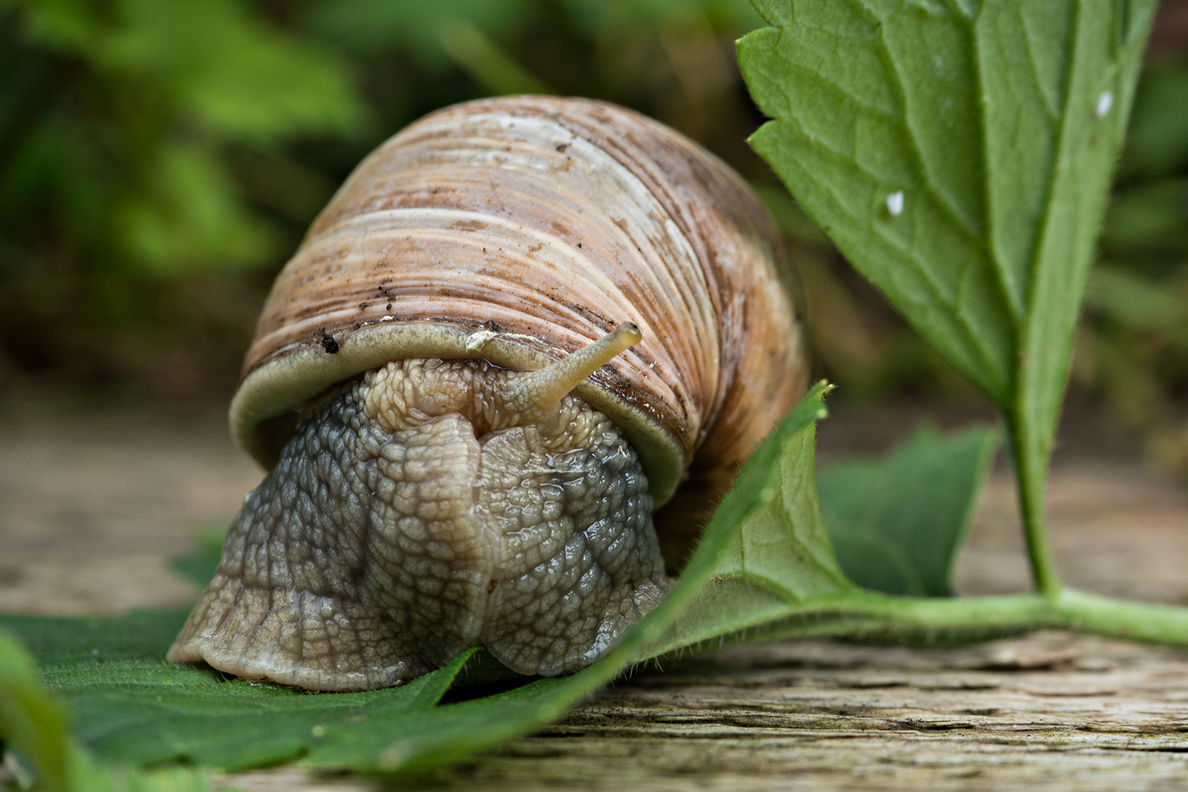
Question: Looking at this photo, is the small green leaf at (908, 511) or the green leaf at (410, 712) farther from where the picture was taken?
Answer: the small green leaf

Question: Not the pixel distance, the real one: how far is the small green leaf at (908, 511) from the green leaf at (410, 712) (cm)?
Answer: 5.5 cm

